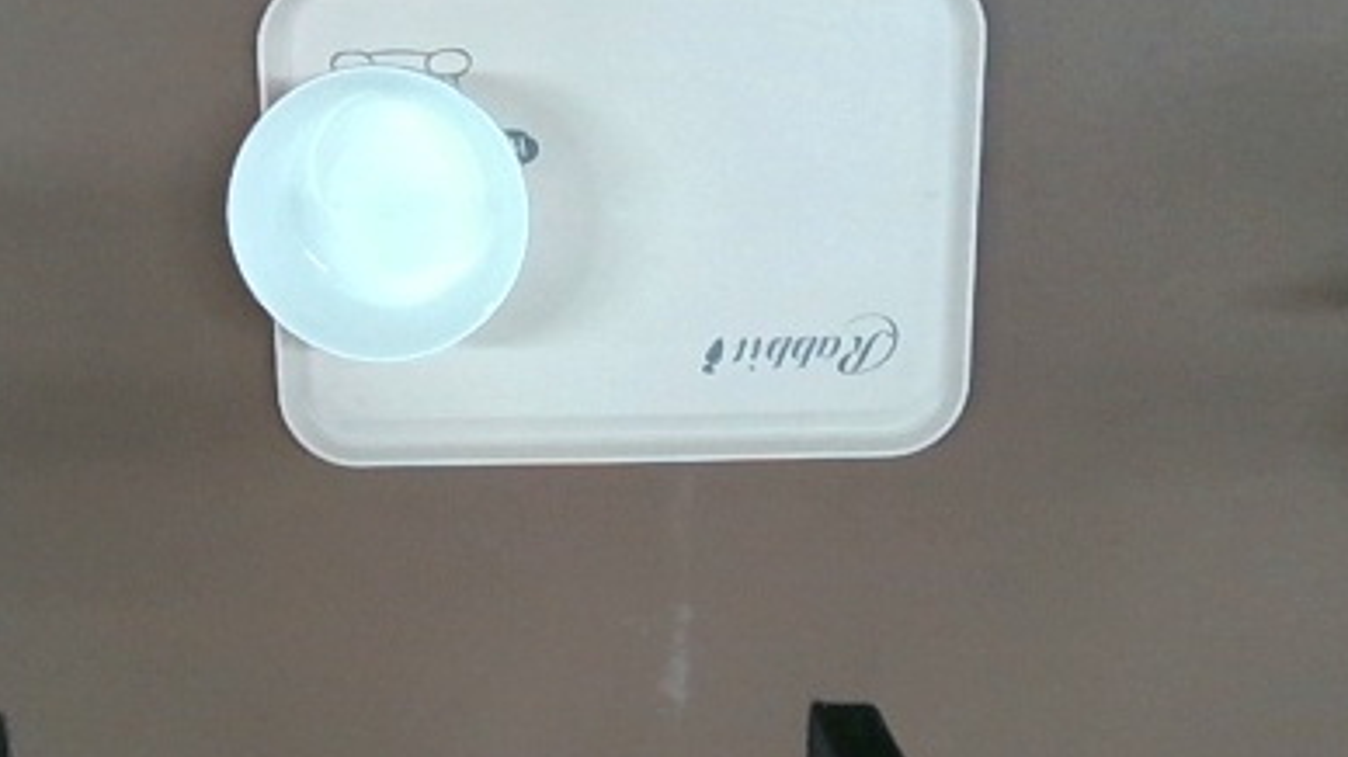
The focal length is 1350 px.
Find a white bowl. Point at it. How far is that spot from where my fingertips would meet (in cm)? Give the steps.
Where the fingertips would meet: at (416, 732), depth: about 16.4 cm
White bowl: at (376, 199), depth: about 57.2 cm
Ahead = object depth - fingertip depth = 57.2 - 16.4 = 40.8 cm
Right of the fingertips: about -4.2 cm
Down from the fingertips: about -7.2 cm
Total distance = sqrt(ahead^2 + right^2 + down^2) = sqrt(40.8^2 + (-4.2)^2 + (-7.2)^2) = 41.6 cm
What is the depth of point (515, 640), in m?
0.63
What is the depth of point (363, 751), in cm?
64.5
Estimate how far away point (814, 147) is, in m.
0.58
